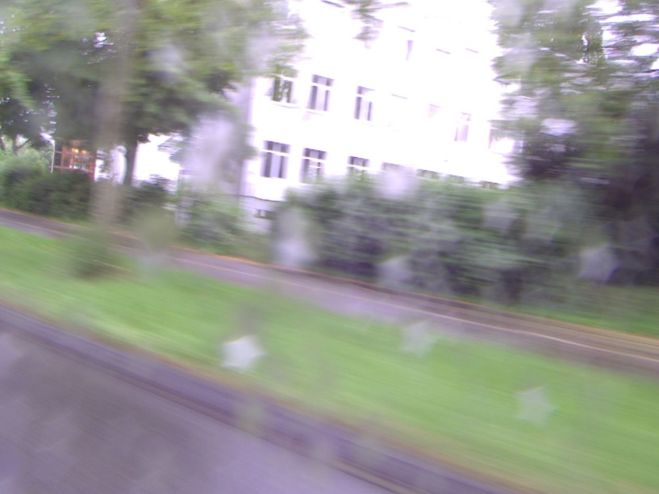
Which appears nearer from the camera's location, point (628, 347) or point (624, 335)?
point (628, 347)

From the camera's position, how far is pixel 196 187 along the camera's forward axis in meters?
17.6

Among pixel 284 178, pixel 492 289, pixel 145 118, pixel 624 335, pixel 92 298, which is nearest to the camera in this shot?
pixel 92 298

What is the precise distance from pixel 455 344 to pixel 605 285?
7583 mm

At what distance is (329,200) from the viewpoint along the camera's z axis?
14617mm

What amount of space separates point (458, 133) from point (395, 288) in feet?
103

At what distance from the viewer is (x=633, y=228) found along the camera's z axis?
40.5 ft

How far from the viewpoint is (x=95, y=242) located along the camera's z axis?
8853mm

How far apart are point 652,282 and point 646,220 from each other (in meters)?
1.50

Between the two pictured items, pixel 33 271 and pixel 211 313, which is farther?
pixel 33 271

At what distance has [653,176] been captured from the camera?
1250 cm

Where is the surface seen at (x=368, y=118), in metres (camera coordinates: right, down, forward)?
(2.75, -8.48, 38.06)

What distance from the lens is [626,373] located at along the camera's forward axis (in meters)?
7.00

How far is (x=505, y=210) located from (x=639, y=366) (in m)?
4.69

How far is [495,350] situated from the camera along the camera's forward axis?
7.03 metres

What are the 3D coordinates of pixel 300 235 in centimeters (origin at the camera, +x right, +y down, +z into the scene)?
(-76, -30, 1522)

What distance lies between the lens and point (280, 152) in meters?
35.5

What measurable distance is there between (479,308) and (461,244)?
1.38 metres

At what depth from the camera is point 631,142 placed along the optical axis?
496 inches

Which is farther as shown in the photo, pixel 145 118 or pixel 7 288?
pixel 145 118

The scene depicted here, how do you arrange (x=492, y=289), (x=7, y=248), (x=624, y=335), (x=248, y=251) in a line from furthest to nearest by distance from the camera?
(x=248, y=251)
(x=492, y=289)
(x=7, y=248)
(x=624, y=335)

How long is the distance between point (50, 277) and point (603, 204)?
11.6 metres

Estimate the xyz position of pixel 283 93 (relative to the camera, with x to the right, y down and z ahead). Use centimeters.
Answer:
(-94, -305, 1153)
